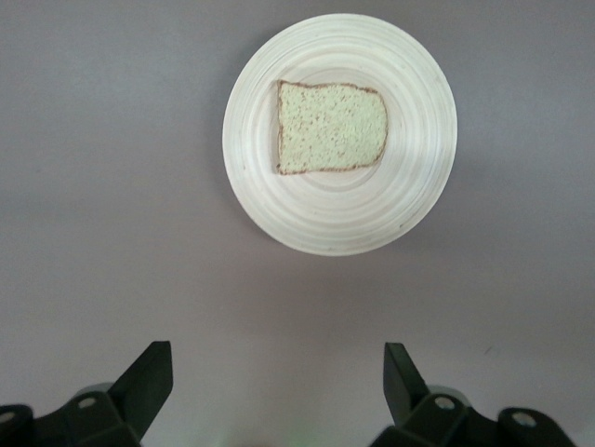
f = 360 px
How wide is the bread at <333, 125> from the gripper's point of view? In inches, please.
Roughly 5.5 in.

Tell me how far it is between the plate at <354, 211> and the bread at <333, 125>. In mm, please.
Roughly 124 mm.

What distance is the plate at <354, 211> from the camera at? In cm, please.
Roughly 51.0 cm.

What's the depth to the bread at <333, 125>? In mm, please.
Roughly 464 mm.

